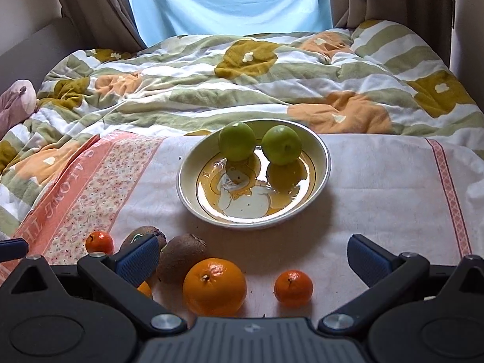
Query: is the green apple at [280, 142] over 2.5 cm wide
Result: yes
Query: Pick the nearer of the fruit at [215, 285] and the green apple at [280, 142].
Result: the fruit
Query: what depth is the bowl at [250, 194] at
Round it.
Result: ~38 cm
